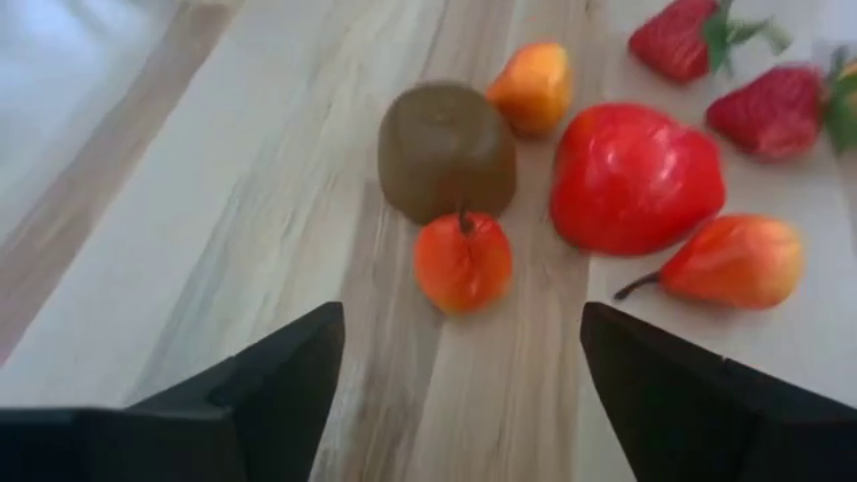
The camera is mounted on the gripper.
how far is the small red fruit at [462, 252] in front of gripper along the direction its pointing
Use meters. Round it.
0.02

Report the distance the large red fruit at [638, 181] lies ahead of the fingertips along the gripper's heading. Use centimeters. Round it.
4

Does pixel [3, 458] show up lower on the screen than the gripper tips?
yes

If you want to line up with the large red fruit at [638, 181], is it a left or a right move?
right

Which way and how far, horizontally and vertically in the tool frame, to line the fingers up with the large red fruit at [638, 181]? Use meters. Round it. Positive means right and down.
[0.05, -0.03]

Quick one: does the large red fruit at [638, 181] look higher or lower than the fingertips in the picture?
higher

